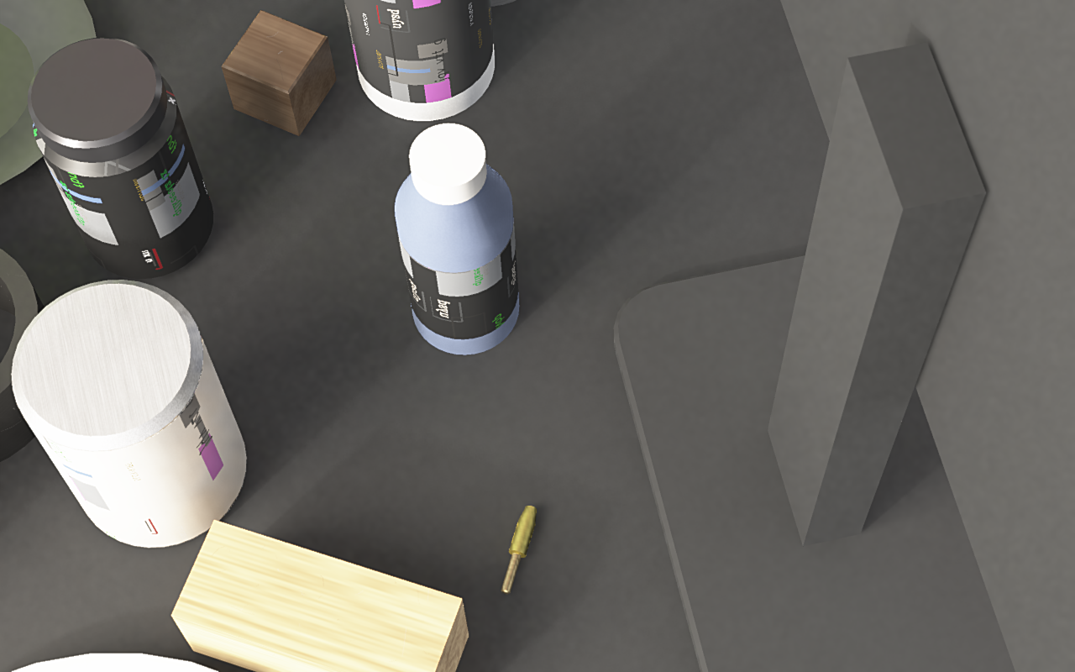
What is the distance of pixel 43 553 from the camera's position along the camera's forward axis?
0.778 meters

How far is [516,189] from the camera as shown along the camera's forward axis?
85.8 cm

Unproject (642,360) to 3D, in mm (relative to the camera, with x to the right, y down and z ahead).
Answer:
(47, 11, 803)

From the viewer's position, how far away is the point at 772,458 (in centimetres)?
78.0

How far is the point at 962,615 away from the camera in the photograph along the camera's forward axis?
2.446ft

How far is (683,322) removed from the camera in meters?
0.812

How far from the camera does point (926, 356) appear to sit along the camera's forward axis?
2.036ft

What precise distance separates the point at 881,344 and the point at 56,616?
375 mm

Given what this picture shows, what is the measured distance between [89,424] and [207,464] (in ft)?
0.217

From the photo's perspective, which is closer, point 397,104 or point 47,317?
point 47,317

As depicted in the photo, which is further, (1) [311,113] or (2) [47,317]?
(1) [311,113]

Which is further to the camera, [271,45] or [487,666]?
[271,45]

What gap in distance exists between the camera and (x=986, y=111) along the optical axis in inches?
20.25

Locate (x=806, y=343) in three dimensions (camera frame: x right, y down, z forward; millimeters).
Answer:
(101, 3, 678)

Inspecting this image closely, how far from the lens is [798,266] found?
82.3 cm

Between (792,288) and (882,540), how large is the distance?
0.125 m
